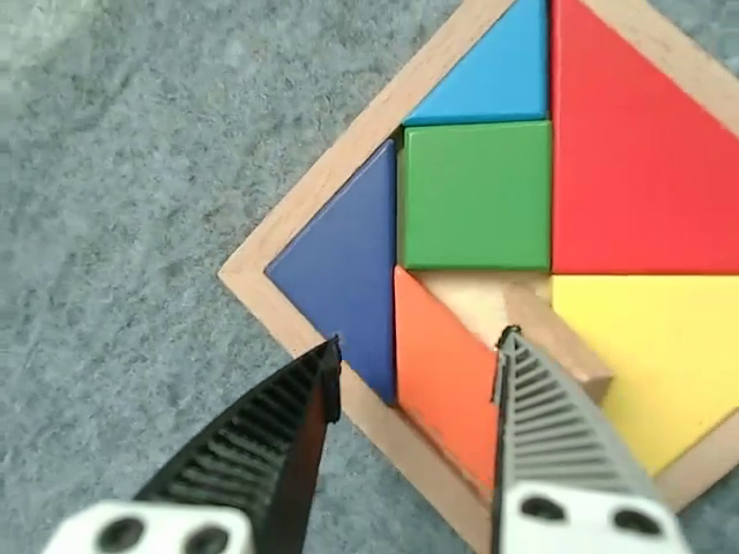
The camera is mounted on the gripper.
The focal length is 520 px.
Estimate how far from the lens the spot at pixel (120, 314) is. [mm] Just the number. 160
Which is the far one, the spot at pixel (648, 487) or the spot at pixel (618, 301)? spot at pixel (618, 301)
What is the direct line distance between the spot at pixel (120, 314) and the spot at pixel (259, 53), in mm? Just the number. 88
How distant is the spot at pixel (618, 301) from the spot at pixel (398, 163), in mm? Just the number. 63
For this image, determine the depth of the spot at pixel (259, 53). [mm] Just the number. 150
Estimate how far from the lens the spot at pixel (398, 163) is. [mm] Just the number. 135
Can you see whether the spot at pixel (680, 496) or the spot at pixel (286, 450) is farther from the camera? spot at pixel (680, 496)
